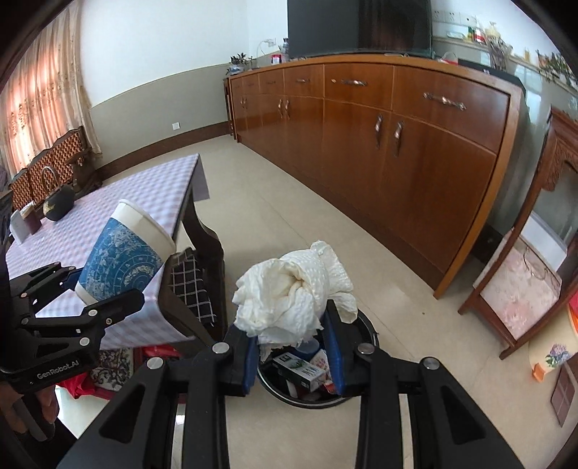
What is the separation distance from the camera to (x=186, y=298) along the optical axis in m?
0.604

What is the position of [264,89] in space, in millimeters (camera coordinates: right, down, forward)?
(-185, -1104, 1238)

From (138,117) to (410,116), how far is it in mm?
2728

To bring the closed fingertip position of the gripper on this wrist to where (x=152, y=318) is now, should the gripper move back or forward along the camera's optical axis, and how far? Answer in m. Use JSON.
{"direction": "forward", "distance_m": 0.086}

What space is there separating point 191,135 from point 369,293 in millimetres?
2670

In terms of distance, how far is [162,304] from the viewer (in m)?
0.225

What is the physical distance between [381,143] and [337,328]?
790mm

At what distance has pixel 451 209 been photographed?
54.3 centimetres

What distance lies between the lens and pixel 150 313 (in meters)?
0.211

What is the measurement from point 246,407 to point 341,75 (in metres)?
1.185

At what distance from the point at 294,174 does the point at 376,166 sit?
2.335ft

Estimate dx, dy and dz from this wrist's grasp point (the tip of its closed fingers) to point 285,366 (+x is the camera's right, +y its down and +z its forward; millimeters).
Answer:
(-13, 236, 335)

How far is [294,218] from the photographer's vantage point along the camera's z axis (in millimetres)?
1085

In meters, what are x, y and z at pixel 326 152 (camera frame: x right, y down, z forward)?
(0.172, -0.466, 0.992)

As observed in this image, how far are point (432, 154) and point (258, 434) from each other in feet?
3.046

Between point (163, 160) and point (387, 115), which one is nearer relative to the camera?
point (387, 115)

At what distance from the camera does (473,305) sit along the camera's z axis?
0.573 meters

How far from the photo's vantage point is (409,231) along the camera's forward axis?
739 millimetres

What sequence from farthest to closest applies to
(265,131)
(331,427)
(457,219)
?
1. (265,131)
2. (457,219)
3. (331,427)

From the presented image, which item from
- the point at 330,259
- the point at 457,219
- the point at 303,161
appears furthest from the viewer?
the point at 303,161

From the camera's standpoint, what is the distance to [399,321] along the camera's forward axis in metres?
0.650

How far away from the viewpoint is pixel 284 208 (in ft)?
3.792

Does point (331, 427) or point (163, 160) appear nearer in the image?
point (331, 427)

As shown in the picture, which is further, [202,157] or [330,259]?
[202,157]

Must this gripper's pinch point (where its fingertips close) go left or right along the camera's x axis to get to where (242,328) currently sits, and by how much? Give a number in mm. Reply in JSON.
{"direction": "left", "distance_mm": 22}

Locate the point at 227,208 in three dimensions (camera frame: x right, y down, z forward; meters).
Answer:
(-0.352, -0.224, 1.188)

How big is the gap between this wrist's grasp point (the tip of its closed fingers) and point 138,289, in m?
0.119
